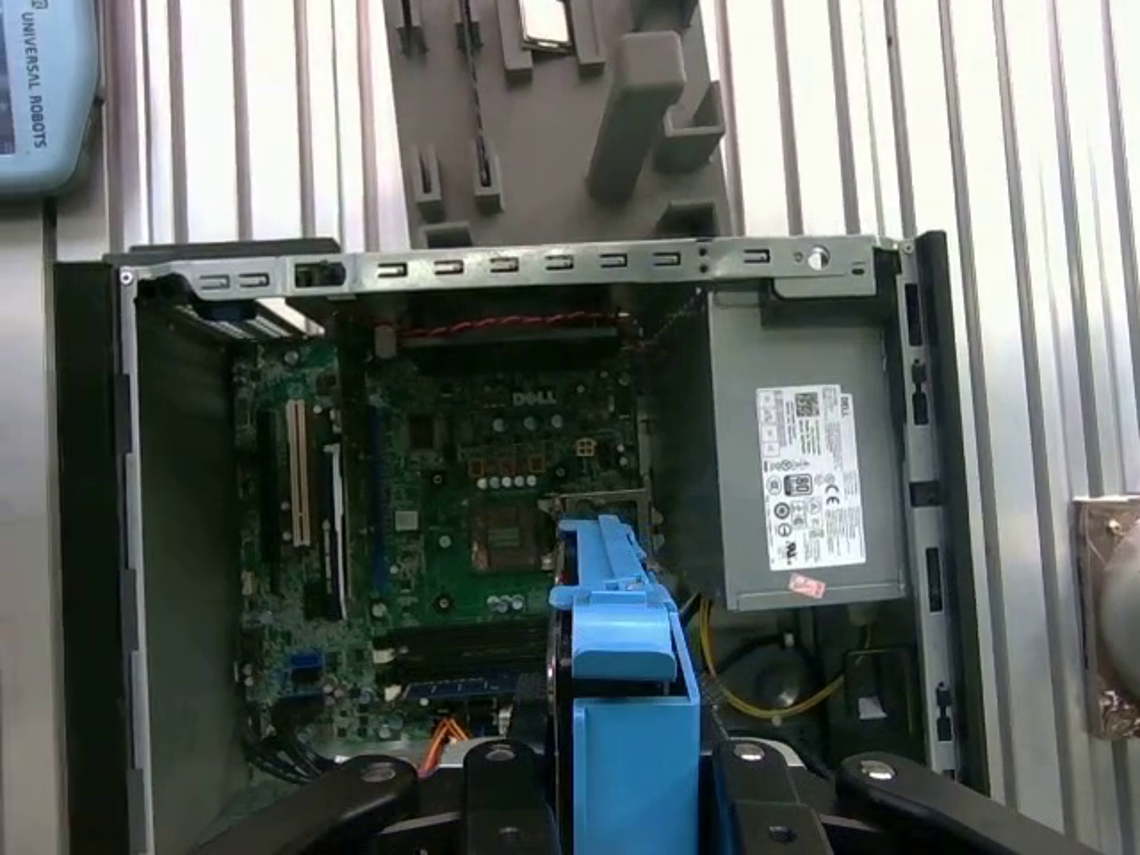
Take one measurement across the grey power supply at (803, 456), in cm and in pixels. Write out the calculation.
Actual size: about 13.5 cm
Edges: (793, 279), (812, 601)
Apparent size = sqrt((812 - 793)^2 + (601 - 279)^2) = 323 px
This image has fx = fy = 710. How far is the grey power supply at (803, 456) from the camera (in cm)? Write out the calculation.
Depth = focal length * actual size / apparent size = 710 * 13.5 / 323 = 29.7 cm
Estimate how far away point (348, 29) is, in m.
0.458
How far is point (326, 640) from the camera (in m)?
0.418
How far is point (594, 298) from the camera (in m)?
0.296
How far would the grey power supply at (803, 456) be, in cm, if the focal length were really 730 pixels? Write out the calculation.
Depth = focal length * actual size / apparent size = 730 * 13.5 / 323 = 30.5 cm
